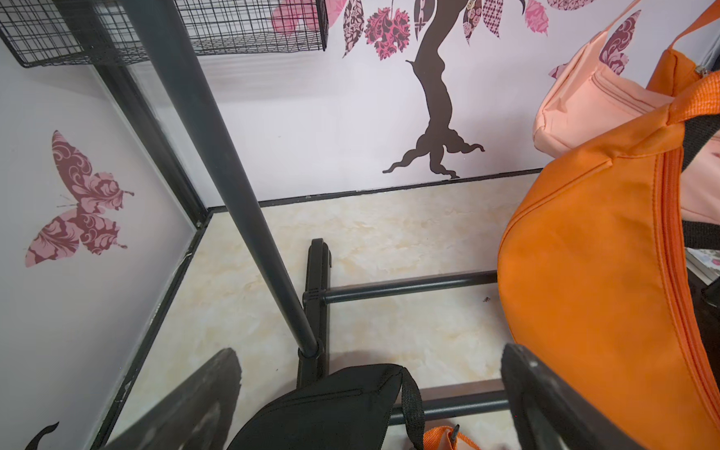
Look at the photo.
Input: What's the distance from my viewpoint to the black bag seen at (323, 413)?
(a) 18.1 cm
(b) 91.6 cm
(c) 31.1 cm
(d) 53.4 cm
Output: c
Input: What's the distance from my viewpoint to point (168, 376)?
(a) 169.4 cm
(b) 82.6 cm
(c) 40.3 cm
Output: c
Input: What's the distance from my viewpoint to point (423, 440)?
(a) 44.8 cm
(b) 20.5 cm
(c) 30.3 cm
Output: c
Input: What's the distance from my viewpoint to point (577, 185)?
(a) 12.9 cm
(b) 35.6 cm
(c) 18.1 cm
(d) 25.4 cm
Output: d
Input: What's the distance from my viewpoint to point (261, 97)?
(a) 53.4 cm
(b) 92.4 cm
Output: a
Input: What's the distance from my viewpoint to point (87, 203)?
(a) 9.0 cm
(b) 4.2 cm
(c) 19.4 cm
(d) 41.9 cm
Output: d
